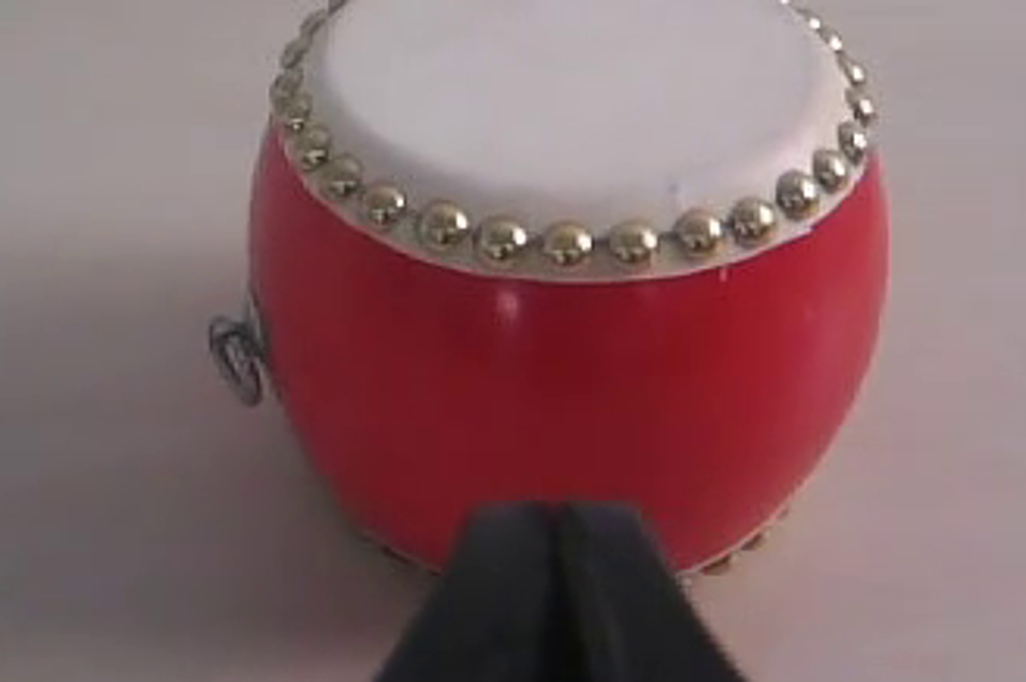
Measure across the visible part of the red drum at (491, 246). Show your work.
Physical span: about 13.1 cm
Edge pixels: (254, 191), (872, 336)
Apparent span = sqrt((872 - 254)^2 + (336 - 191)^2) = 635 px
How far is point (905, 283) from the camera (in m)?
0.43
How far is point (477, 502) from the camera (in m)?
0.30
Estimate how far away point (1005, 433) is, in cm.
38.2
